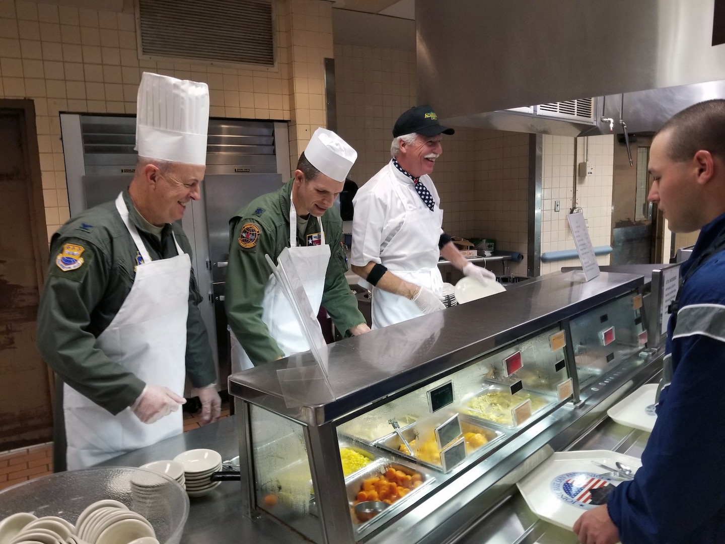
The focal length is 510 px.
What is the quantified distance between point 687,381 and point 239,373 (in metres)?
0.93

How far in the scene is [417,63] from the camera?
237cm

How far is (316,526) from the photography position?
108 centimetres

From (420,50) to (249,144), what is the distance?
2.18m

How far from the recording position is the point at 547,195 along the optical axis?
5.31 m

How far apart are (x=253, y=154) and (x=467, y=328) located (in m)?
3.13

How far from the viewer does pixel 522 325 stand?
1530 millimetres

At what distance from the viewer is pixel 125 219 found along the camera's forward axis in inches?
64.3

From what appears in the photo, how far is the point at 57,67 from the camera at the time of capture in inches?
134

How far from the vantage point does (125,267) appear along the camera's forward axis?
5.18 ft

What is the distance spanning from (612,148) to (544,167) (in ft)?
3.21

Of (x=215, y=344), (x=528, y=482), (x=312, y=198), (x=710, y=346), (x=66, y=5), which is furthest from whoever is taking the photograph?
(x=215, y=344)

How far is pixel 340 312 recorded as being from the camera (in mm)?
2320

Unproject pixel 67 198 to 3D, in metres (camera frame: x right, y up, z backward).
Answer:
(-2.02, 0.50, -3.50)

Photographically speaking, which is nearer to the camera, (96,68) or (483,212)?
(96,68)

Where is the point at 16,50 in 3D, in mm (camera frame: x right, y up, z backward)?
(-2226, 1426, -3289)

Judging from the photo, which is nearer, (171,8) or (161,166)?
(161,166)

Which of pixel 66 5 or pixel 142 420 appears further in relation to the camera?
pixel 66 5

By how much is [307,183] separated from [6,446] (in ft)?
10.8

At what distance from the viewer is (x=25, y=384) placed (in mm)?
3740

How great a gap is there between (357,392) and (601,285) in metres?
1.50

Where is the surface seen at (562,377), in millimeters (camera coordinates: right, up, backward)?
(691, -365, -1770)

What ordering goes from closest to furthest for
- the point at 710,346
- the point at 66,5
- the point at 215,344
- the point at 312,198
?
the point at 710,346, the point at 312,198, the point at 66,5, the point at 215,344
